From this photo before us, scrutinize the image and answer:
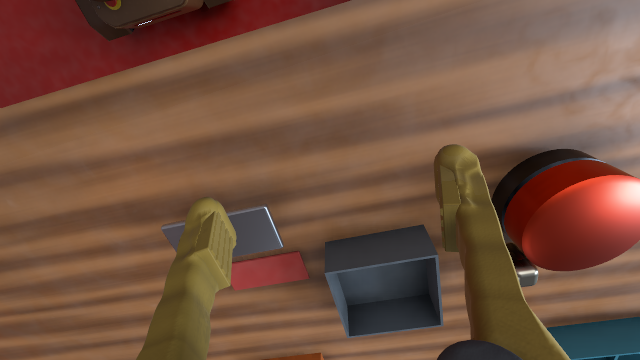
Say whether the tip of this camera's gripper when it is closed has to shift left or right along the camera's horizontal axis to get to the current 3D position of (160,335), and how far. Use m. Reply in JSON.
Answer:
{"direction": "left", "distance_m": 0.047}

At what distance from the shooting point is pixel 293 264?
0.36 meters

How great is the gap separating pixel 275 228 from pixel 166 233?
0.367 feet

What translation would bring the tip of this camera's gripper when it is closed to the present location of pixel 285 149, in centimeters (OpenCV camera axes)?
(-3.9, -4.0, 14.9)

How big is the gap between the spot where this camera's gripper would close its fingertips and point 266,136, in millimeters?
163

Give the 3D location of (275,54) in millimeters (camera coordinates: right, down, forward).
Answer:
(-39, -110, 242)

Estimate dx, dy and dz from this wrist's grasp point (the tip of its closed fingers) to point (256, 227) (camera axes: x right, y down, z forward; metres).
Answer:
(-0.066, 0.039, 0.136)

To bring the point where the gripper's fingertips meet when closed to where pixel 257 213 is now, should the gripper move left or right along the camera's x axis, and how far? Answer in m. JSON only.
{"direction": "left", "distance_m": 0.063}

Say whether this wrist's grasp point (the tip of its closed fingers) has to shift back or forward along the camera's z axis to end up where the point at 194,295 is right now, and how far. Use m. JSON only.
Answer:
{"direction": "back", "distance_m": 0.044}

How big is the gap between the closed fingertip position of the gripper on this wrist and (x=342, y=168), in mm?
160

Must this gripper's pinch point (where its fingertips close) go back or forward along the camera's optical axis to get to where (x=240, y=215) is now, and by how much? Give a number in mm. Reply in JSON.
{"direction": "forward", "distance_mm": 130}

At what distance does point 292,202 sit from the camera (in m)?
0.32

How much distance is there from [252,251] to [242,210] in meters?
0.05

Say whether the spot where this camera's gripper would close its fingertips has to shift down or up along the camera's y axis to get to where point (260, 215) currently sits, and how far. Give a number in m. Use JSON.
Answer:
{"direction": "down", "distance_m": 0.026}

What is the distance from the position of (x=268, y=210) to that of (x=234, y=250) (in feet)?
0.21

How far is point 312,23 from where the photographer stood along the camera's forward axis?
230mm

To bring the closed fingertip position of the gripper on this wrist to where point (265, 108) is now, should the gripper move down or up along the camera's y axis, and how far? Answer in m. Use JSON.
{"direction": "up", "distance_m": 0.077}

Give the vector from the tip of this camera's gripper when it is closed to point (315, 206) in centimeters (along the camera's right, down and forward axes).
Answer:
(-0.8, 2.3, 18.2)

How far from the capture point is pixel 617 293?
0.37 meters

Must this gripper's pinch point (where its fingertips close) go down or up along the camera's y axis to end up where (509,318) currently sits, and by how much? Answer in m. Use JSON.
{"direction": "down", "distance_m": 0.021}
